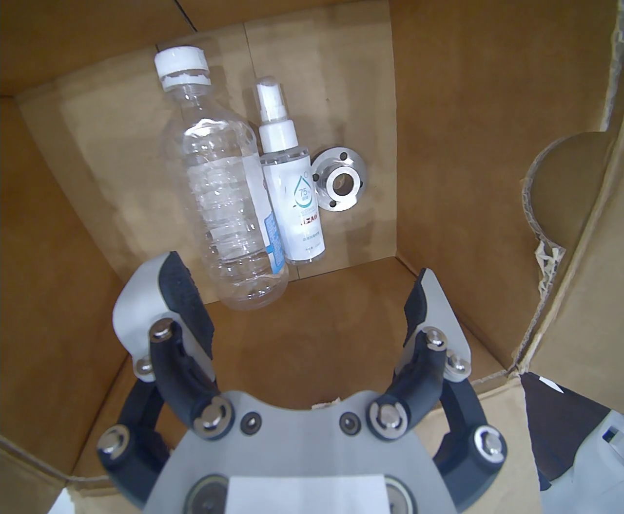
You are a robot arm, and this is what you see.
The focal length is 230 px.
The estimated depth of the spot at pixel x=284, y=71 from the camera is 15.6 cm.
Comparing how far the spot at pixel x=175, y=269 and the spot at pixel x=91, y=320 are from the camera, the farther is the spot at pixel x=91, y=320.
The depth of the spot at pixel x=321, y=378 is 16.3 cm.
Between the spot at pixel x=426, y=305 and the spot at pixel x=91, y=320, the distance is 23.5 cm.
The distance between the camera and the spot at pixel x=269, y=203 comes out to 17.9 cm.
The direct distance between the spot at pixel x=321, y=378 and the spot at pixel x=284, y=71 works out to 21.6 cm.
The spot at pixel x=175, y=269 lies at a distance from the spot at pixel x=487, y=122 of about 16.6 cm.
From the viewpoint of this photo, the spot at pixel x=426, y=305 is 9.8 cm away.
